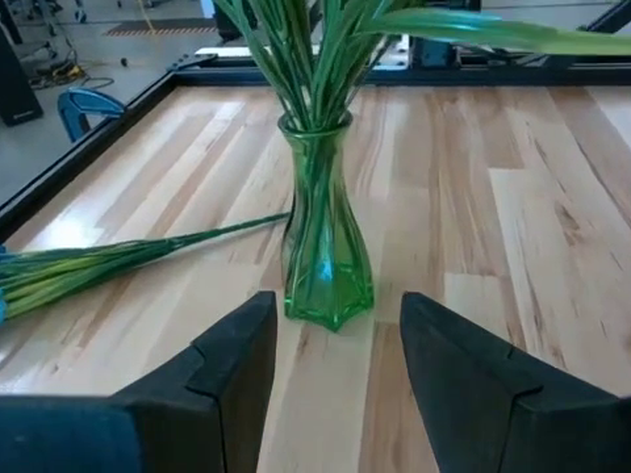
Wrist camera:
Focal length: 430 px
* **nearer the camera, the spot at (312, 409) or the spot at (525, 59):** spot at (312, 409)
* **the spot at (193, 180) depth from viewpoint (cm):** 42.9
* **the spot at (539, 155) distance to camera (cm):** 41.9
* **Euclidean the spot at (435, 435)–the spot at (34, 208) (cm):** 44.0
* **viewer distance to the spot at (34, 208) (cm):** 40.4
* **the spot at (435, 435) depth from viewpoint (cm):** 8.6
* **the spot at (409, 355) depth from viewpoint (cm):** 9.9
